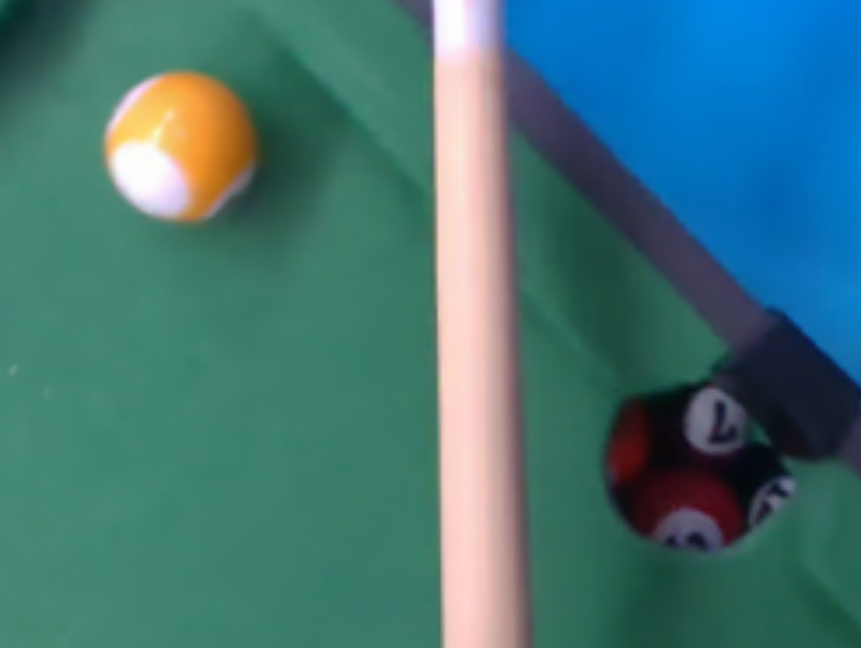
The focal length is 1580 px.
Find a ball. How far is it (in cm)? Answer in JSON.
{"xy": [176, 134], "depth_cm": 26.8}
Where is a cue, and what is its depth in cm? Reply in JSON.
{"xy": [481, 355], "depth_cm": 17.6}
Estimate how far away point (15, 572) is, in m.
0.30
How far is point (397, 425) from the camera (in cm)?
29.5
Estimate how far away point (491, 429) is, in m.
0.17
